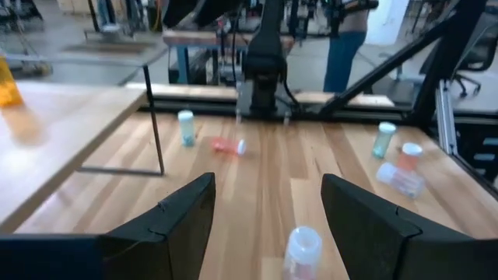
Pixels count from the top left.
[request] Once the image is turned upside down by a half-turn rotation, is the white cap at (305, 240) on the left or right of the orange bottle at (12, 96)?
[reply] left
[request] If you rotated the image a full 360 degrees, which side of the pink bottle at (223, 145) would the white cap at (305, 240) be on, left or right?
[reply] right
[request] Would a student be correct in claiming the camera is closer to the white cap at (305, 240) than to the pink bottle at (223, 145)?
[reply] yes
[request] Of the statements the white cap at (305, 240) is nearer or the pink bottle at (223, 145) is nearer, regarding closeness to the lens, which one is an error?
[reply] the pink bottle is nearer
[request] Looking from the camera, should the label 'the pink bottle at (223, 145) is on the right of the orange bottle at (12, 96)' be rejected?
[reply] no
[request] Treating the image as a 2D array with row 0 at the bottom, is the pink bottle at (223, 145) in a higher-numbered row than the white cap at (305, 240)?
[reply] yes
